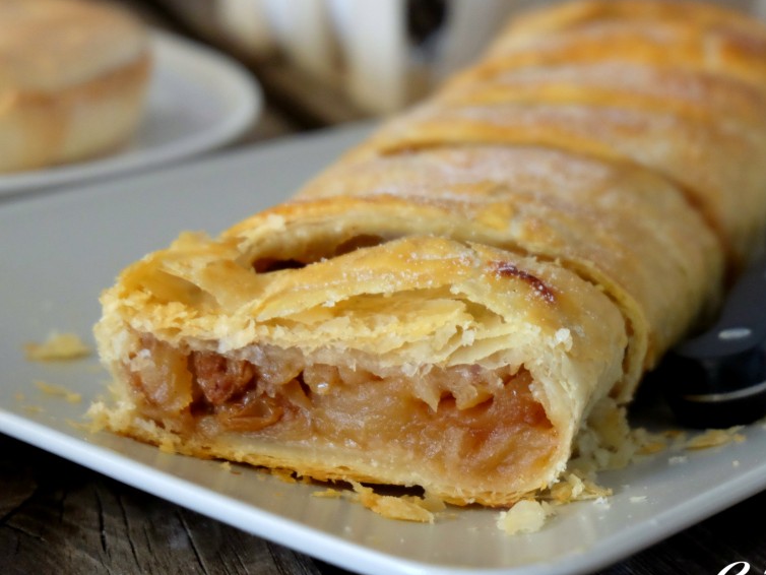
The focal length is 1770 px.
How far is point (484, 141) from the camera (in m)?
0.448
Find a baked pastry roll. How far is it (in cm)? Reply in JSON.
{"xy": [467, 270], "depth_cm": 36.1}
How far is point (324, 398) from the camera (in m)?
0.374
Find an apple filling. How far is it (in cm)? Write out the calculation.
Location: (352, 408)
Edges: (127, 377), (558, 440)
Size in the image = √((558 − 127)² + (440 − 377)²) = 436 px
Actual size ≈ 9.1 cm
Distance from the camera = focal length × actual size / size in the image = 1770 × 9.1 / 436 = 36.9 cm
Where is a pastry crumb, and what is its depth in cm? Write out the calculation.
Location: (57, 348)
Edges: (25, 352), (87, 345)
Size in the image = √((87 − 25)² + (352 − 345)²) = 62 px
Actual size ≈ 1.4 cm
Distance from the camera = focal length × actual size / size in the image = 1770 × 1.4 / 62 = 40.0 cm
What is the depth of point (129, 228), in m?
0.470
